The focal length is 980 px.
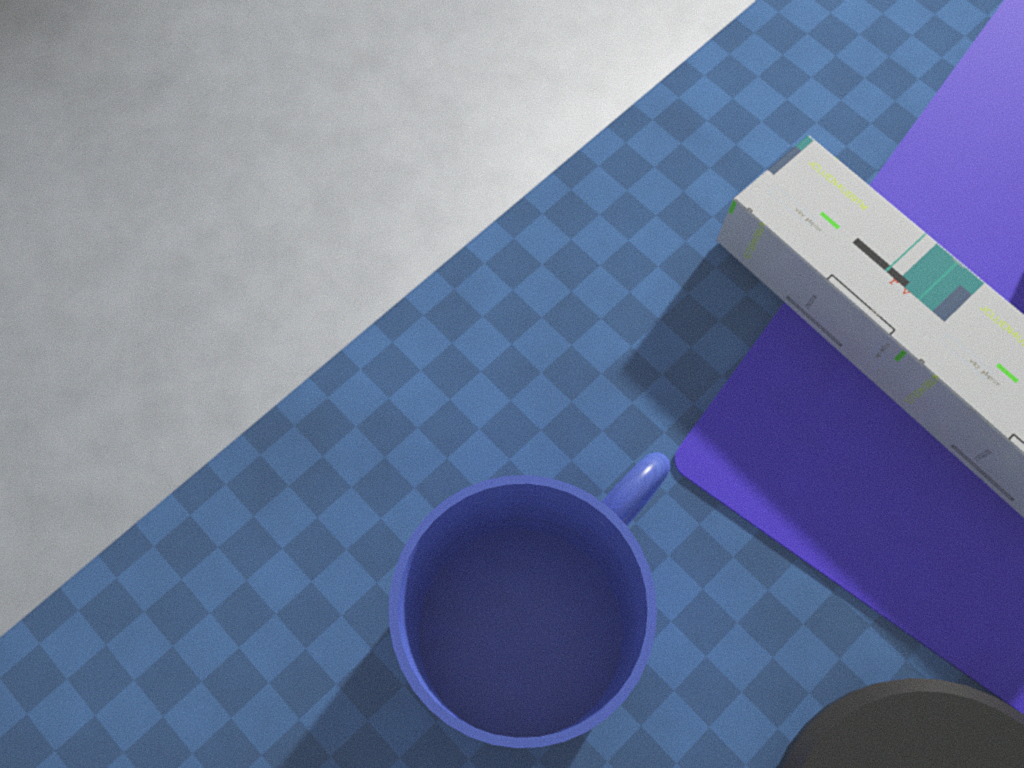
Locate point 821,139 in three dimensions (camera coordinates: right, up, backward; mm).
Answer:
(150, 118, -473)

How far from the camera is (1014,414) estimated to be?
38.2 centimetres

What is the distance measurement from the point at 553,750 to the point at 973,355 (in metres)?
0.23

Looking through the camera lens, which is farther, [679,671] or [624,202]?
[624,202]

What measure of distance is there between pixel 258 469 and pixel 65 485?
1046 millimetres

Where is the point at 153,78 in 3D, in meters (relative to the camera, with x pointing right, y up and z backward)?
(-0.573, 0.488, -1.559)

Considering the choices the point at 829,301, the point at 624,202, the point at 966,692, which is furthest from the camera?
the point at 624,202

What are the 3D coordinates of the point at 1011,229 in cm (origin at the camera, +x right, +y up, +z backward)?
(23.2, 7.2, -45.4)

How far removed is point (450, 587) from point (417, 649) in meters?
0.03

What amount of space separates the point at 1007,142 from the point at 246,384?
1104 millimetres

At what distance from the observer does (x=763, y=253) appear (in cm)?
42.6

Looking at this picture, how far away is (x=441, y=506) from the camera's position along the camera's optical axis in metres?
0.33

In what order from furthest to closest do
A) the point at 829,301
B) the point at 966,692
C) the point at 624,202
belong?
the point at 624,202 → the point at 829,301 → the point at 966,692

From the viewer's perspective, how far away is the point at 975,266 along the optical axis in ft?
1.47

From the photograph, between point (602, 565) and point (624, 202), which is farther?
point (624, 202)

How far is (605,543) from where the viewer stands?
0.36 metres

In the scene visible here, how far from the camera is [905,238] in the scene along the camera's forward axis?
0.41 meters

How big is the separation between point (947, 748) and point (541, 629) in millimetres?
156

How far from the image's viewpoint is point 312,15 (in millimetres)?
1603

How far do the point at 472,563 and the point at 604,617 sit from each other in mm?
57

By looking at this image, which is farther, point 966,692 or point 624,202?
point 624,202

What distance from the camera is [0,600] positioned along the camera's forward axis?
4.183 feet

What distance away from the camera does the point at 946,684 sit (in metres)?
0.37
